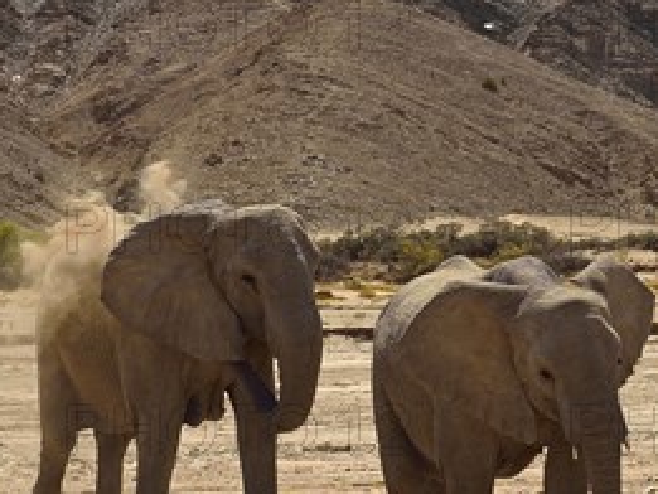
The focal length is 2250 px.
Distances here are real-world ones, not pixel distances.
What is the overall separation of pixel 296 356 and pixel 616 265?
2084 mm

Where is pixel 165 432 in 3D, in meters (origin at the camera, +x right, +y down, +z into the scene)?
(-1.04, 1.18, 14.24)

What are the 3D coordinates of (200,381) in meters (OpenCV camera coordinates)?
(-0.82, 0.87, 14.40)

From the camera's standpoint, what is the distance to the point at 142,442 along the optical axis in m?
14.3

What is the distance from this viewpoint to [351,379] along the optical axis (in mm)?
28519

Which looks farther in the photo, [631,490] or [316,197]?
[316,197]

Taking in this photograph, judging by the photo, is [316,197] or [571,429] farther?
[316,197]

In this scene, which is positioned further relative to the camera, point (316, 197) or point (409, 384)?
point (316, 197)

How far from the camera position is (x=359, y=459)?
2098cm

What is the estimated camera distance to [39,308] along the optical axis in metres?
15.8

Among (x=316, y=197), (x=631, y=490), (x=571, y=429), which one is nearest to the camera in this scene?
(x=571, y=429)

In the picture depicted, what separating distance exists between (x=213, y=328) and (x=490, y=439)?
2.66 meters

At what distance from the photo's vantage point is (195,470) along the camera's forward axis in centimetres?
2033

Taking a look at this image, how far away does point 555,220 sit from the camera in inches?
3075

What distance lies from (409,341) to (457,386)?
1.48 ft

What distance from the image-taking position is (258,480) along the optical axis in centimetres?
1401

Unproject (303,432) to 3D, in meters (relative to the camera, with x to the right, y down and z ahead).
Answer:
(-0.26, 1.92, 23.20)

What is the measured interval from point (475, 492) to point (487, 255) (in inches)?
1918

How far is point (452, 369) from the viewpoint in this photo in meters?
11.8

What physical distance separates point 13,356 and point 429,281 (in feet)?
66.3

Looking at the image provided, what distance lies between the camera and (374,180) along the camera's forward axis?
77.8m

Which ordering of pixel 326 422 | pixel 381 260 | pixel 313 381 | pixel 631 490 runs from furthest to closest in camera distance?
1. pixel 381 260
2. pixel 326 422
3. pixel 631 490
4. pixel 313 381

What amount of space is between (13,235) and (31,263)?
3550cm
